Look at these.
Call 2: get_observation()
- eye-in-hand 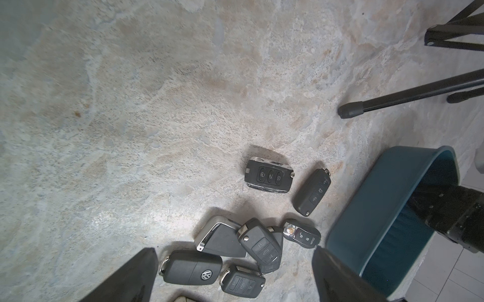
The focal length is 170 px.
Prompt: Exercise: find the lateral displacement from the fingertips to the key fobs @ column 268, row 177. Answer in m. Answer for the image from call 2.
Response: right 0.036

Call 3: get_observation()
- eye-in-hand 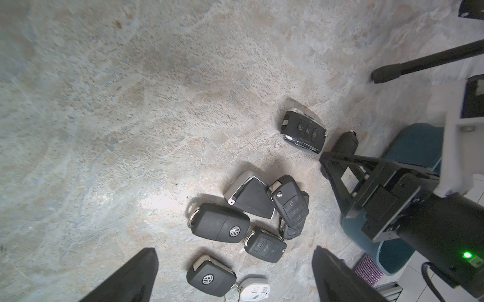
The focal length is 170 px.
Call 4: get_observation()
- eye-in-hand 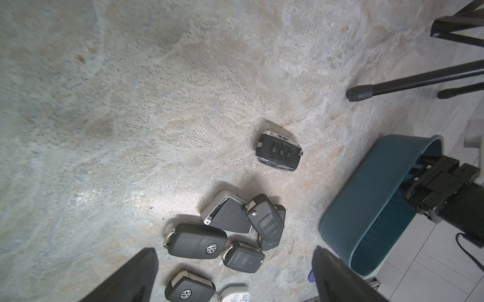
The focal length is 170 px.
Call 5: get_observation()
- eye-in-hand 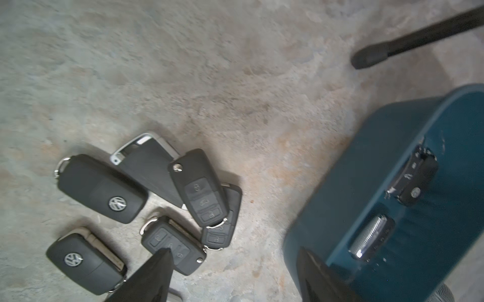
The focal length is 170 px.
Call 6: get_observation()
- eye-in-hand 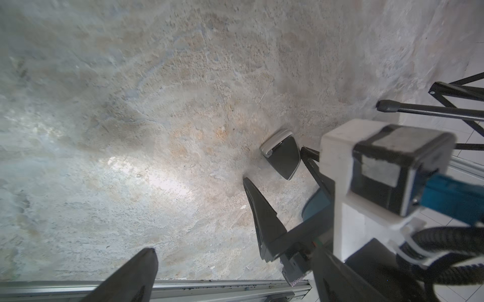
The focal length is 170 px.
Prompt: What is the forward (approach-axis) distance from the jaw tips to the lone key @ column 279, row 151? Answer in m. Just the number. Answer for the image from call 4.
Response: 0.103

